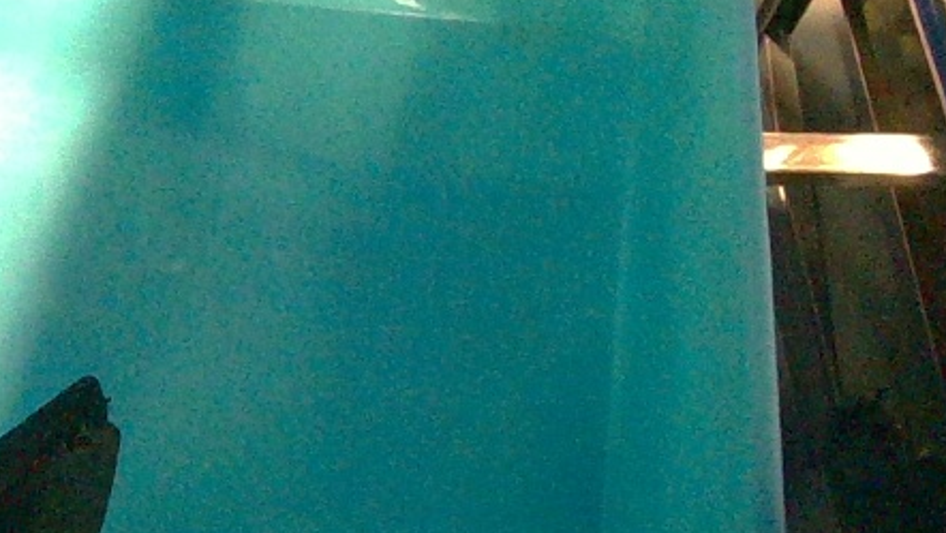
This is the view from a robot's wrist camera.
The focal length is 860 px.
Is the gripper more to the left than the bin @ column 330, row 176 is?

nope

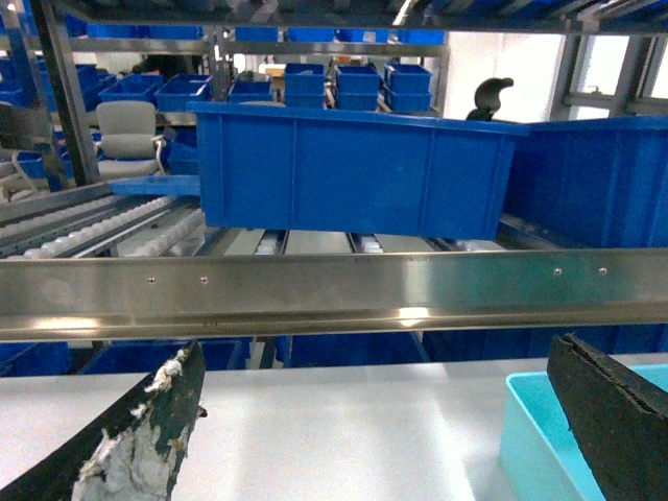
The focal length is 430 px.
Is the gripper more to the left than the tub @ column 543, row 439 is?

yep

